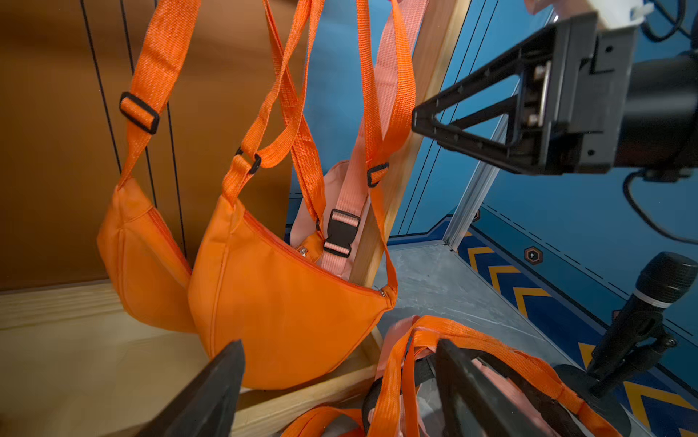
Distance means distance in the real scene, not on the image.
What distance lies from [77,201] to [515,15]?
90.3 cm

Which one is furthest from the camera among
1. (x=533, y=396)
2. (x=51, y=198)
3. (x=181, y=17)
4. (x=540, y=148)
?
(x=51, y=198)

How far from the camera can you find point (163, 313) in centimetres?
27.6

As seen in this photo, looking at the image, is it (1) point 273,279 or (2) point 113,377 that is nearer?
(1) point 273,279

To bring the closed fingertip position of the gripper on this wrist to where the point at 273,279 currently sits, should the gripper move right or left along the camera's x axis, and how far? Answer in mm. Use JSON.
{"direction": "left", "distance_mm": 79}

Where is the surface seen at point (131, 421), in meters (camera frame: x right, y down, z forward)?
(-0.251, 0.231, 0.291)

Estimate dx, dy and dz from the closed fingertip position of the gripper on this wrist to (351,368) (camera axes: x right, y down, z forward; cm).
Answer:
(1.6, 18.6, 30.5)

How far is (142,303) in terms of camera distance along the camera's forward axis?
26.3 centimetres

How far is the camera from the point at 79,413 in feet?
0.94

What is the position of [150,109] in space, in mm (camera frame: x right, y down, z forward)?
(-153, -78, 196)

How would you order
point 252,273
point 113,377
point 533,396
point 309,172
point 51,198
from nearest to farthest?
point 252,273 < point 309,172 < point 113,377 < point 533,396 < point 51,198

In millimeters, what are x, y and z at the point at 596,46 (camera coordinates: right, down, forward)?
(124, -76, 119)

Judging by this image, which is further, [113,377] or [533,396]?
[533,396]

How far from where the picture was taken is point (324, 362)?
0.34 m

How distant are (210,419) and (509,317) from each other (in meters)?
0.71

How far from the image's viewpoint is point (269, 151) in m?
0.23

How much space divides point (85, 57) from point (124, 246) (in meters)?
0.26

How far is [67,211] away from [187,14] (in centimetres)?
39.7

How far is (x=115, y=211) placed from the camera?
0.22 m

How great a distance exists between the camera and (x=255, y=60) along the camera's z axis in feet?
1.25

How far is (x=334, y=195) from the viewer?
35.6 cm

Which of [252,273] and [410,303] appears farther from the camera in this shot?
[410,303]

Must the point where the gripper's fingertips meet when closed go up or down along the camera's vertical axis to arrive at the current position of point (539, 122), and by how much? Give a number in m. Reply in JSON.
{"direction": "up", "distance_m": 0.092}

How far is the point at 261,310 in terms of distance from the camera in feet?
0.94

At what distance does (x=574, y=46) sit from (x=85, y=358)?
0.56 metres

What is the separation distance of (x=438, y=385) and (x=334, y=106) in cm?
46.5

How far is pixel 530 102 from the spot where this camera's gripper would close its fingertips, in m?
0.14
